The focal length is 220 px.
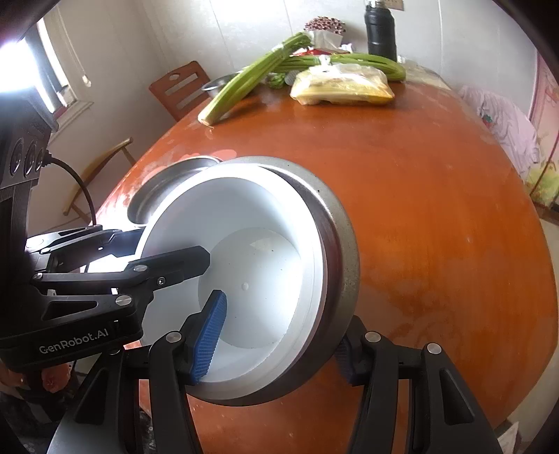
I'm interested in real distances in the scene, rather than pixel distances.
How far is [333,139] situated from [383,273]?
0.731ft

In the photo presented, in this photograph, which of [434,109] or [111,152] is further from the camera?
[111,152]

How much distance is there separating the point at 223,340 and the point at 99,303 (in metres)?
0.08

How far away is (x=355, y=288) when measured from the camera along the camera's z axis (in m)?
0.08

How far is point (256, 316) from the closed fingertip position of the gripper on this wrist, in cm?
1.8

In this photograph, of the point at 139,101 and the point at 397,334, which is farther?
the point at 139,101

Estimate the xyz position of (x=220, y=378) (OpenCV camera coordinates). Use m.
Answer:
(-0.023, 0.059, 0.075)

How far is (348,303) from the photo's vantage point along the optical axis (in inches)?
3.23

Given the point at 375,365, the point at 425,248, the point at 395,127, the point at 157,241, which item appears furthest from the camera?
the point at 395,127

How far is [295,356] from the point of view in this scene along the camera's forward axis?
6.6 centimetres

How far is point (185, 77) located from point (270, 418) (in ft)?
4.77

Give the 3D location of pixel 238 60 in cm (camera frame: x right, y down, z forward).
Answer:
(-21.8, -103.7, 92.3)

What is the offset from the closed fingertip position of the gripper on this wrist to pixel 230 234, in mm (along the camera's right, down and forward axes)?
(-30, -39, 8)

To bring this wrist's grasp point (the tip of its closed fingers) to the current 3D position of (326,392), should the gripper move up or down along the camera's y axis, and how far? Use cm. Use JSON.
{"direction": "down", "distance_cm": 7.9}

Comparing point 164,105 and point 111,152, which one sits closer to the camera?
point 111,152

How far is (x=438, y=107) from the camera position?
12.75 inches

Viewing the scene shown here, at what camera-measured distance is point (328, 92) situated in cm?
34.0

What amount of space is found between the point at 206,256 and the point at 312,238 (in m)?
0.08

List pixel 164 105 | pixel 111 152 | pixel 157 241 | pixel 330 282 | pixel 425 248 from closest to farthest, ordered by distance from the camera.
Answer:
1. pixel 330 282
2. pixel 157 241
3. pixel 425 248
4. pixel 111 152
5. pixel 164 105

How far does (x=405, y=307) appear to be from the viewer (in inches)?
5.92

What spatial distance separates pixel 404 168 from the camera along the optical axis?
23.6cm

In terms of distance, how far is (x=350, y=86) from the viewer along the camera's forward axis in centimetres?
32.5

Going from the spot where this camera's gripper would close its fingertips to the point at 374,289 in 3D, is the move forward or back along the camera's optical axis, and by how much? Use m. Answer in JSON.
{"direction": "forward", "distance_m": 0.037}

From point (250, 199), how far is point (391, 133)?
305mm

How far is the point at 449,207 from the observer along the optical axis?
0.620 feet

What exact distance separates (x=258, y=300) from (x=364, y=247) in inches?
4.69

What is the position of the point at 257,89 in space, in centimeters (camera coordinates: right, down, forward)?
(-5.5, -44.4, 52.8)
